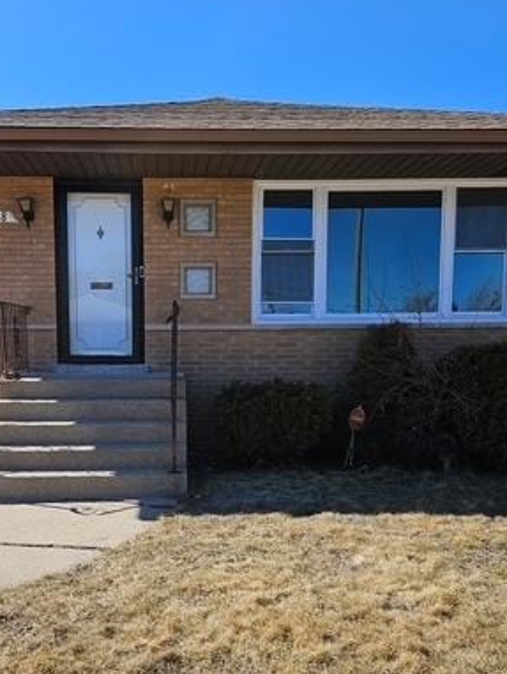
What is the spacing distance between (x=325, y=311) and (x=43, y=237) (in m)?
3.52

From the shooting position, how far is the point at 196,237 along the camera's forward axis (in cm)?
794

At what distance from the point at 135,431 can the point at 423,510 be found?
8.97 feet

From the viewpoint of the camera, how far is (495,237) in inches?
328

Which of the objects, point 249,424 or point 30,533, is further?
point 249,424

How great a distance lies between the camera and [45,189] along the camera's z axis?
25.5 ft

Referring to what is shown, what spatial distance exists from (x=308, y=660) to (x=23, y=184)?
22.0ft

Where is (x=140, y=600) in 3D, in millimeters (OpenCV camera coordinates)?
(-586, 1372, 3185)

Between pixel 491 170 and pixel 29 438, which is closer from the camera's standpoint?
pixel 29 438

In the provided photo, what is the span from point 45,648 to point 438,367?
5307 millimetres

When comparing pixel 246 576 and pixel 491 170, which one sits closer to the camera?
pixel 246 576

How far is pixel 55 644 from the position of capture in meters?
2.69

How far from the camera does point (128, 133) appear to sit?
6.59 meters

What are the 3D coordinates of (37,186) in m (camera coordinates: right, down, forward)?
(-2.55, -1.76, 7.77)

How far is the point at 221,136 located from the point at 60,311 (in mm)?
2889

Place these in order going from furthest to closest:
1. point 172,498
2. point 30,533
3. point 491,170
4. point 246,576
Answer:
1. point 491,170
2. point 172,498
3. point 30,533
4. point 246,576

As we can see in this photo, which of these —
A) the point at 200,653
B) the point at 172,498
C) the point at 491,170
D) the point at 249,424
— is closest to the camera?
the point at 200,653

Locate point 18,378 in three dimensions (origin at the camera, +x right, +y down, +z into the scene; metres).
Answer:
(-2.55, 0.45, 6.87)

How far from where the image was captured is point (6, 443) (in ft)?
19.6

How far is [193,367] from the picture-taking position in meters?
7.81

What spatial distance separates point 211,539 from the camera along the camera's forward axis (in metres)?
4.25

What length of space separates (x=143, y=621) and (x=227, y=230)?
18.6 ft

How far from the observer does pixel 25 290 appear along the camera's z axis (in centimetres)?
772
